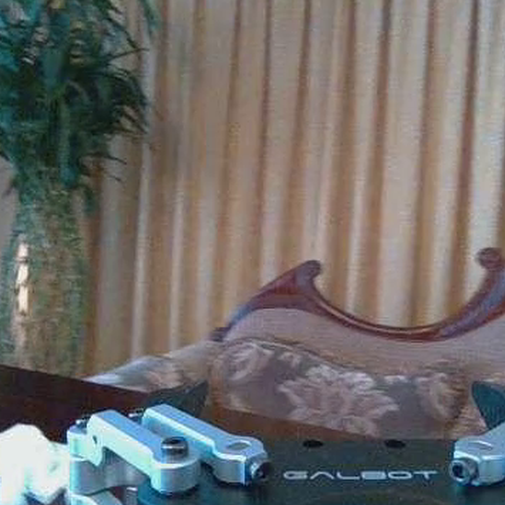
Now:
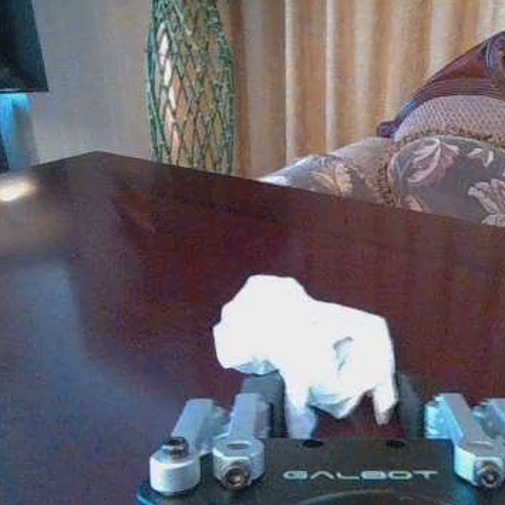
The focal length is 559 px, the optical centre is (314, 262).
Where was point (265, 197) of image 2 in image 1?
[67, 388]
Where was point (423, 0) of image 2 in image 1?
[256, 229]
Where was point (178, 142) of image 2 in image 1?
[23, 341]
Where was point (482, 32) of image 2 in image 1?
[302, 257]
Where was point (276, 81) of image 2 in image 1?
[128, 288]
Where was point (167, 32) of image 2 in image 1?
[24, 242]
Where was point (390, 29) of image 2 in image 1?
[230, 249]
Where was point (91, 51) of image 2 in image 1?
out of view
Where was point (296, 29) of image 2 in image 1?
[149, 244]
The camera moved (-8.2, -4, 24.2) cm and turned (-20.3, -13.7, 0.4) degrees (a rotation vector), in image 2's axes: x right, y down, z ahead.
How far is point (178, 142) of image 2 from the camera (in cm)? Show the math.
Match in image 1: (23, 341)
Lens distortion: small
Corrected for the turn = (23, 341) rotated by (20.3, 13.7, -0.4) degrees = (175, 143)
Shift in x = 175 − 178 = -3 px, too small to triangulate
Depth by eye ≈ 210.6 cm
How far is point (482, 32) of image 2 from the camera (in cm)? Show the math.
Match in image 1: (302, 257)
Lens distortion: small
Corrected for the turn = (302, 257) rotated by (20.3, 13.7, -0.4) degrees = (442, 45)
Shift in x = 442 − 482 = -40 px
Pixels from centre = 442 − 314 = 128 px
Depth = (focal length × move right − pixels from centre × move ahead) / shift = (559 × (-8.2) − 128 × 24.2) / (-40) = (-4583.8 − 3097.6) / (-40) = -7681.4 / (-40) = 192.0 cm
